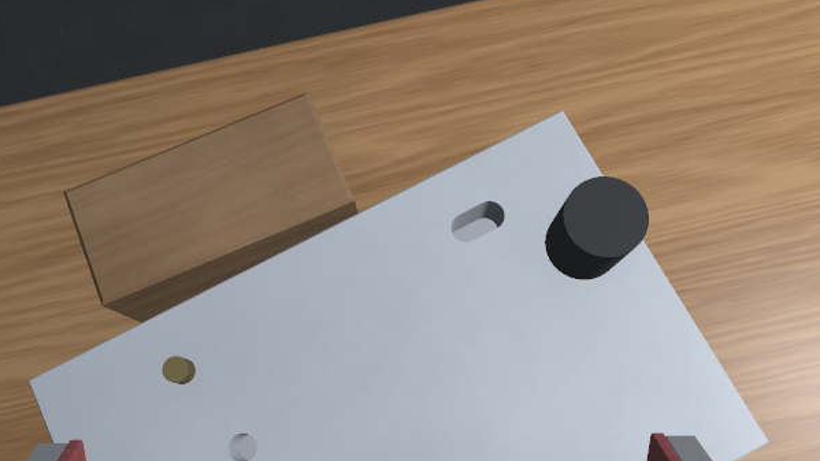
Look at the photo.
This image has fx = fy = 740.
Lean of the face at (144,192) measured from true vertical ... 90°
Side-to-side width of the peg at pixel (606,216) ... 2 cm
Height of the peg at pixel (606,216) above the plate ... 3 cm
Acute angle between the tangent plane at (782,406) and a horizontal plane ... 0°
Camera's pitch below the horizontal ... 74°
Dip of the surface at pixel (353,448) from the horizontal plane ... 0°
